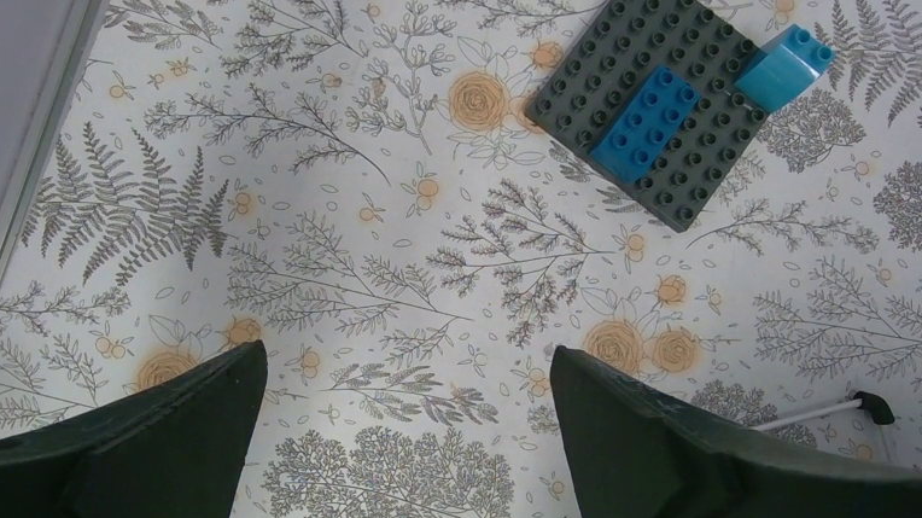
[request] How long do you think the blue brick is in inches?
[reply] 2.7
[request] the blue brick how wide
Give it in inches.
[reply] 1.3
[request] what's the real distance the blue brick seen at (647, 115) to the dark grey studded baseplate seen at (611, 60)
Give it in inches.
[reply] 1.9
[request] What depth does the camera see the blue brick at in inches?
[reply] 12.2
